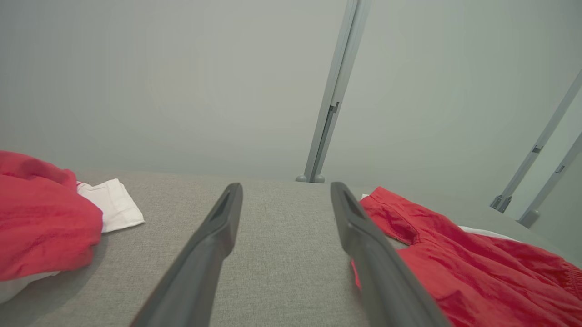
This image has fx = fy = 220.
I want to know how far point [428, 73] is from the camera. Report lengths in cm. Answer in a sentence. Seen from the camera, point [428, 73] lies at a depth of 73.2cm.
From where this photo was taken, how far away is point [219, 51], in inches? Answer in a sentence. In this image, the depth of point [219, 51] is roughly 22.7in.
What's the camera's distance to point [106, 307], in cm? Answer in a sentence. Along the camera's viewing axis, point [106, 307] is 18.0cm out.
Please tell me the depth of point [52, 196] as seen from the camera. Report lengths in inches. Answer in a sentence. Point [52, 196] appears at a camera distance of 8.1in.
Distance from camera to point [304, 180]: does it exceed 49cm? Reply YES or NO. YES
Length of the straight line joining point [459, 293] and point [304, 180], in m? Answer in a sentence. The distance of point [459, 293] from point [304, 180] is about 0.607m.
